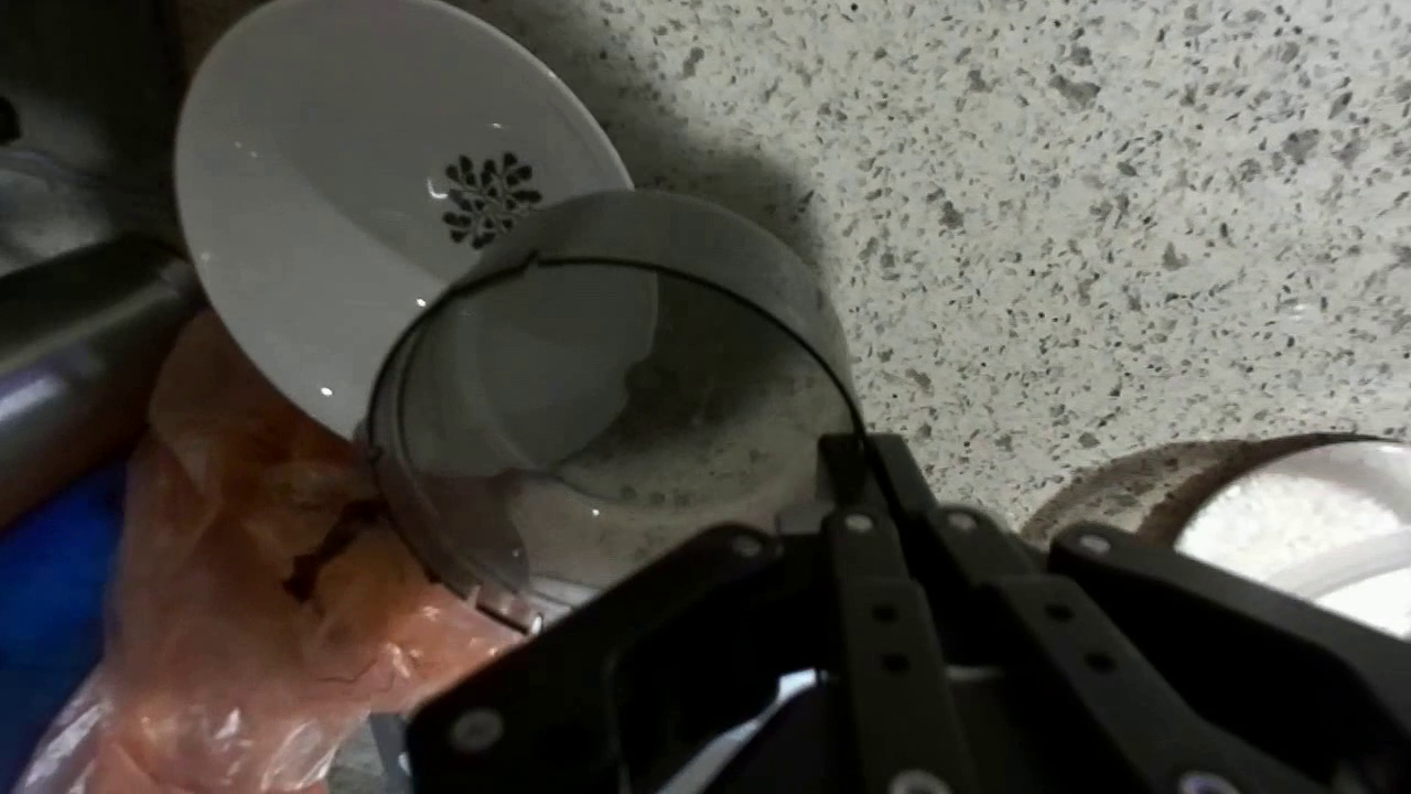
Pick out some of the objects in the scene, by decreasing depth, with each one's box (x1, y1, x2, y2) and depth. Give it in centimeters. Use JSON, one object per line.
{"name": "metal cylinder", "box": [0, 238, 203, 527], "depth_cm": 28.9}
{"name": "orange plastic bag", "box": [18, 314, 517, 794], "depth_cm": 28.9}
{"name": "white bowl", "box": [175, 0, 632, 438], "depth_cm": 27.7}

